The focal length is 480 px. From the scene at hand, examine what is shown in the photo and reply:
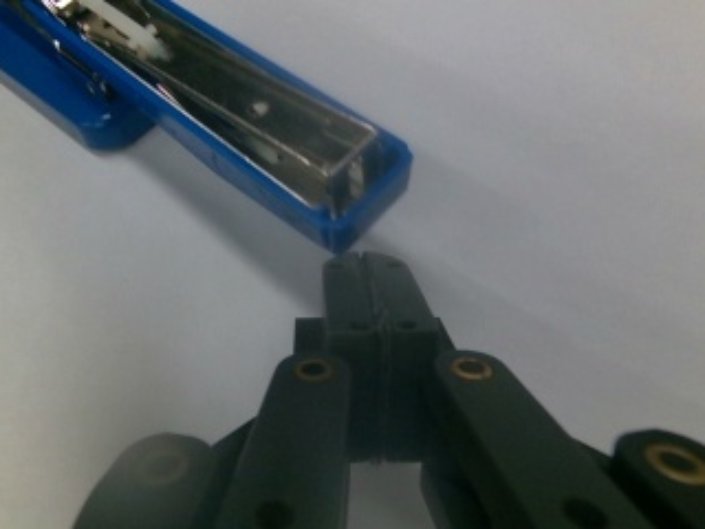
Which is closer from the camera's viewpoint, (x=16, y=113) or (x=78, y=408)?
(x=78, y=408)

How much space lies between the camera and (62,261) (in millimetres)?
119

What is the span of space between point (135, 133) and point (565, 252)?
0.118 m

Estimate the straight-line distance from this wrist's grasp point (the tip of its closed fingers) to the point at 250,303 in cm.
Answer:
2.5

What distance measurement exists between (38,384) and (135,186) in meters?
0.056

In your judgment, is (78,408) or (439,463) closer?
(439,463)

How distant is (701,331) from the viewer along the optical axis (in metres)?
0.108

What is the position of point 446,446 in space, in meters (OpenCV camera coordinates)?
(0.014, 0.027, 0.071)

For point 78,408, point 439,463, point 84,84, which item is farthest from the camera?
point 84,84

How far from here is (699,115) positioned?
13.1 cm

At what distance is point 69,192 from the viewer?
129mm

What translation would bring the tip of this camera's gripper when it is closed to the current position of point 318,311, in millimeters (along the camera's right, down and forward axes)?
(-9, 2, -2)

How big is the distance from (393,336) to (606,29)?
12.6cm

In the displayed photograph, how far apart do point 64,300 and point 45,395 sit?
2.3 cm

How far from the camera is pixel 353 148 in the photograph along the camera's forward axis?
0.086 meters

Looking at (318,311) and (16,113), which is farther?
(16,113)

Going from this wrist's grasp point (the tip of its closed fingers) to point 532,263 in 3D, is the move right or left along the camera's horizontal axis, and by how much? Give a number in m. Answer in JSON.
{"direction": "right", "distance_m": 0.041}

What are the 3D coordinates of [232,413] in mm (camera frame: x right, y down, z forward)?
(-26, 33, 103)

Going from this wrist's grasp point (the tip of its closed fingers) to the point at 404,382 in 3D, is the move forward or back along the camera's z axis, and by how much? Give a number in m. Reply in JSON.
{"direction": "back", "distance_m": 0.036}

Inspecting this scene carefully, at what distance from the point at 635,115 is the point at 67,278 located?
15.5 centimetres

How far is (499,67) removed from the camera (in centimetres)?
14.1

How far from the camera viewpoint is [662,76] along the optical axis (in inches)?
5.41

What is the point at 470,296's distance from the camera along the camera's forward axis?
0.369 ft

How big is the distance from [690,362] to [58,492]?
136 millimetres

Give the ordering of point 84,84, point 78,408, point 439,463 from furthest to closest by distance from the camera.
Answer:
point 84,84, point 78,408, point 439,463

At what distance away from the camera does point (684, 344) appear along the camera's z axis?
10.7 cm

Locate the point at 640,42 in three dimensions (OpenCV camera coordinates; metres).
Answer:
(0.082, -0.064, 0.143)
